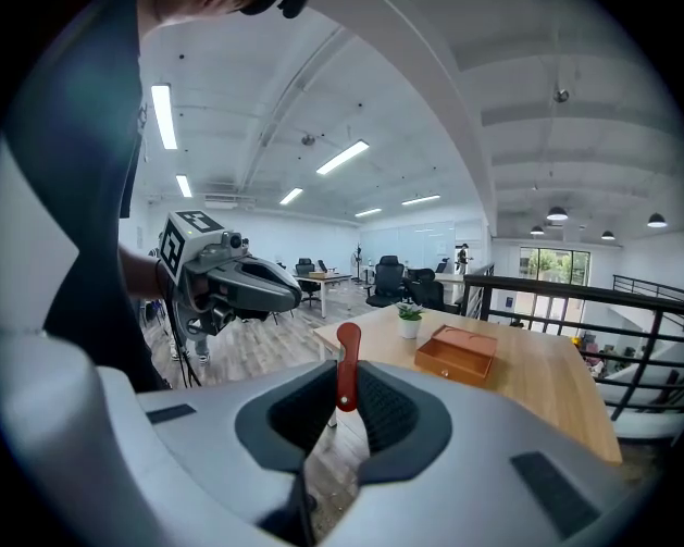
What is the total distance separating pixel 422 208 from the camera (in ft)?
17.532

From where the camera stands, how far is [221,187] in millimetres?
3955

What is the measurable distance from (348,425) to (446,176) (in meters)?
6.170

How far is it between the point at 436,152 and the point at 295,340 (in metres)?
5.139

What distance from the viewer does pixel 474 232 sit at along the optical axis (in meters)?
4.304

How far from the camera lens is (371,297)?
2809 mm

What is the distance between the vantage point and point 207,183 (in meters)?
3.627

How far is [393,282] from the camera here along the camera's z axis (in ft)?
9.316

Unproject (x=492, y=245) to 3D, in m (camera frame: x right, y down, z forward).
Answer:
(5.722, -1.132, 4.914)

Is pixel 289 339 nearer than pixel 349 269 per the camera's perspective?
Yes

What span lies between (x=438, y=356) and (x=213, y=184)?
6054 millimetres

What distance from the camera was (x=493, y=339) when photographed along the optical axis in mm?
483

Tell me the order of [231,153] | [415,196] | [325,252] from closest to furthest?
[231,153] → [415,196] → [325,252]

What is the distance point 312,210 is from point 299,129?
345.4 centimetres

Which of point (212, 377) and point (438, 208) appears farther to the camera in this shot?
point (438, 208)

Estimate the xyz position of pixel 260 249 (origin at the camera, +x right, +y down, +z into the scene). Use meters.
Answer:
(-2.711, -0.806, 5.123)

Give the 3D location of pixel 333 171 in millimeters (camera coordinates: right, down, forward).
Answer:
(-260, -2978, 4350)

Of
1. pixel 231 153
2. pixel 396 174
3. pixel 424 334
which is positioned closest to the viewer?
pixel 424 334

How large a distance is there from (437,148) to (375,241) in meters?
3.974

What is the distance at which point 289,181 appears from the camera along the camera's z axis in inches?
183.44

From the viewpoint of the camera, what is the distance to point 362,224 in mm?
6980

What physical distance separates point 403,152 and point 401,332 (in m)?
4.489

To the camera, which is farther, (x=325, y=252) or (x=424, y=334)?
(x=325, y=252)
